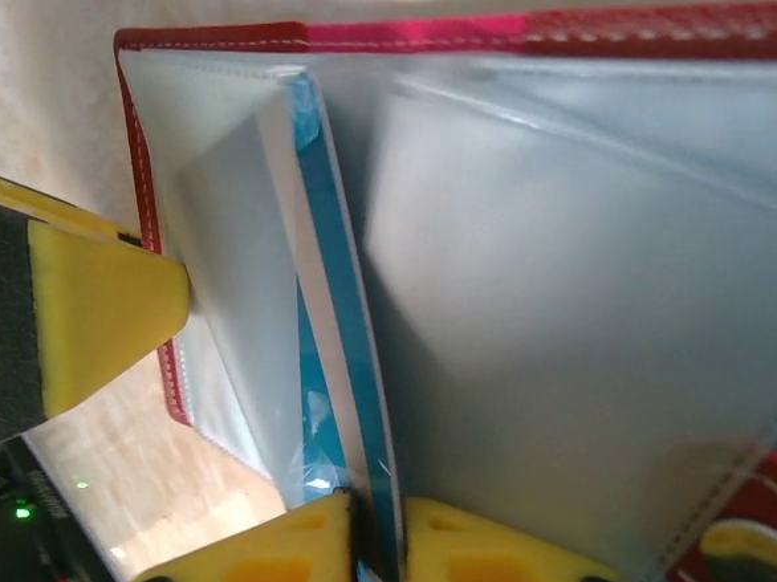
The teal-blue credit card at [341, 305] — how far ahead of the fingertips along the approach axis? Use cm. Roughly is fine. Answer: 1 centimeter.
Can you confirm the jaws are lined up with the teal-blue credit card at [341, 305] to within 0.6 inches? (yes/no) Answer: No.
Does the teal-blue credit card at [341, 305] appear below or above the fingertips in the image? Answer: The teal-blue credit card at [341, 305] appears above the fingertips in the image.
